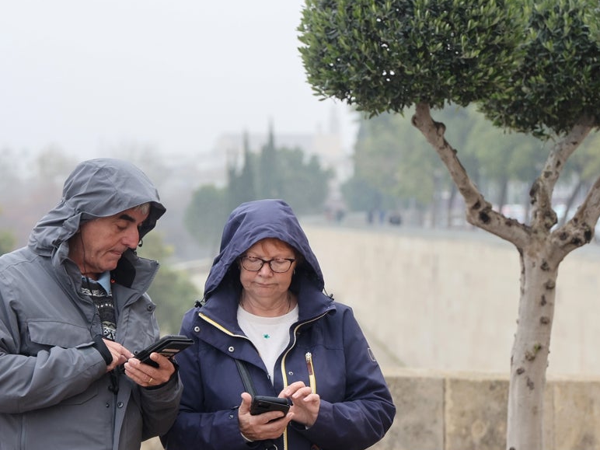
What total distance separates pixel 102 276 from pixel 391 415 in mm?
889

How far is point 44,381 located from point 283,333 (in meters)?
0.73

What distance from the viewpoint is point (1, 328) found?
2621 millimetres

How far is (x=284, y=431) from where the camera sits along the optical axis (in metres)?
2.80

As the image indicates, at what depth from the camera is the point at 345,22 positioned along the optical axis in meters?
4.14

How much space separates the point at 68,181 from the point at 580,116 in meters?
2.68

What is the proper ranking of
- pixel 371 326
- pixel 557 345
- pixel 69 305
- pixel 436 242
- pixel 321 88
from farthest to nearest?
pixel 371 326
pixel 436 242
pixel 557 345
pixel 321 88
pixel 69 305

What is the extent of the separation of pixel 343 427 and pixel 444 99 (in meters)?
1.93

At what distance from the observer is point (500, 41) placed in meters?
4.18

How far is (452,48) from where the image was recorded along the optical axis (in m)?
4.12

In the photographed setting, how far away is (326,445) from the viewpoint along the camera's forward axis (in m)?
2.84

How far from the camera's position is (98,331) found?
2.76 m

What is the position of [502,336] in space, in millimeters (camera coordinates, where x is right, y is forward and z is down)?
(6624, 35008, 3639)

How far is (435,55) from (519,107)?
0.76 metres

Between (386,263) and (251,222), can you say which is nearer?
(251,222)

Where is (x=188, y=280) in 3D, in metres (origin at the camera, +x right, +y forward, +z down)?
(-7.15, 67.88, 3.54)

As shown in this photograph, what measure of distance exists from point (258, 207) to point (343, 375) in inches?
20.7

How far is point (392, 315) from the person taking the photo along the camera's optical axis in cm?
4712

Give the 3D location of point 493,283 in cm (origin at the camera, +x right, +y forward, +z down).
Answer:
(640, 3547, 193)

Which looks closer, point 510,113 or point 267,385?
point 267,385

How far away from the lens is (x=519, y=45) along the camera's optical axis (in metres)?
4.34

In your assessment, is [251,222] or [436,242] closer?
[251,222]

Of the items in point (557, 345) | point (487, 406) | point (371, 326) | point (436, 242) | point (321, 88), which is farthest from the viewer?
point (371, 326)
